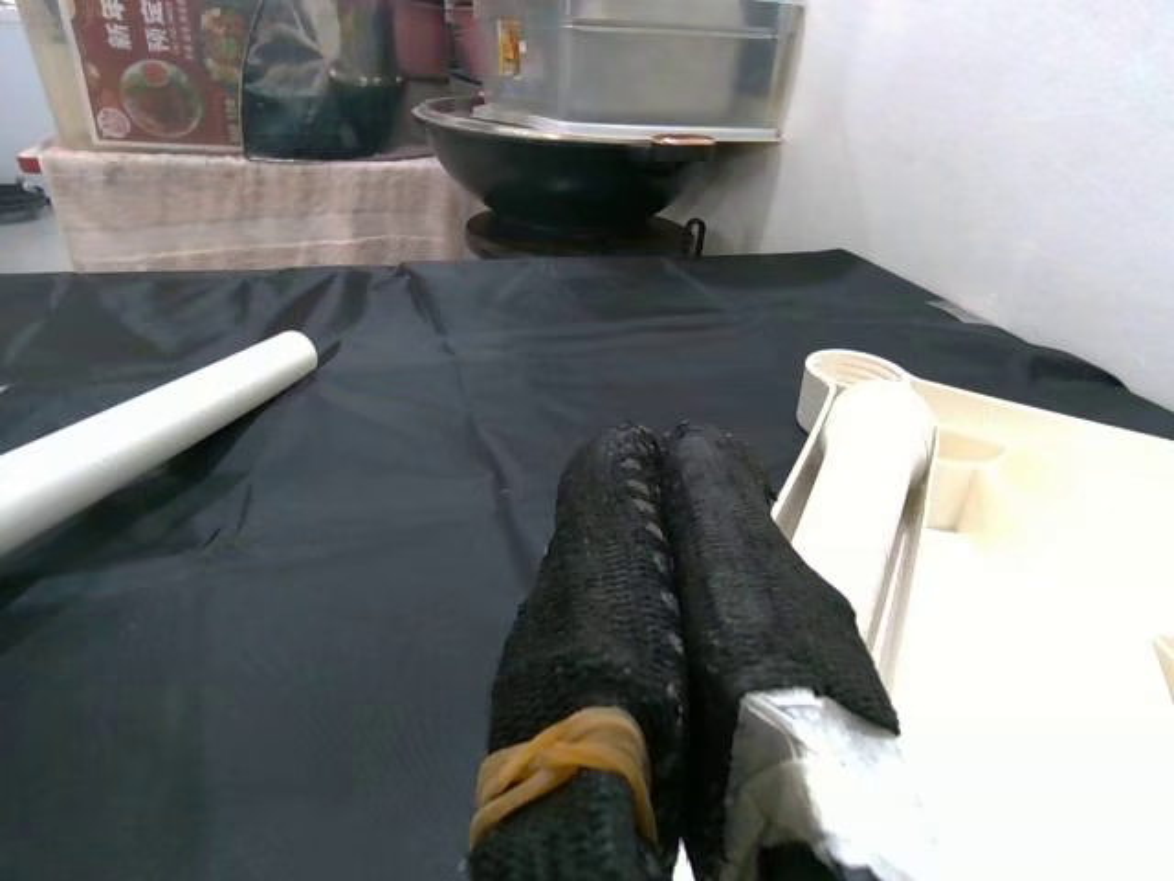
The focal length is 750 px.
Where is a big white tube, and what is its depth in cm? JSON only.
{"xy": [55, 476], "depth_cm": 28.3}
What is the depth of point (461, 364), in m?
0.467
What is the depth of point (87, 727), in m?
0.228
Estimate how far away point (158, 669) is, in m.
0.248
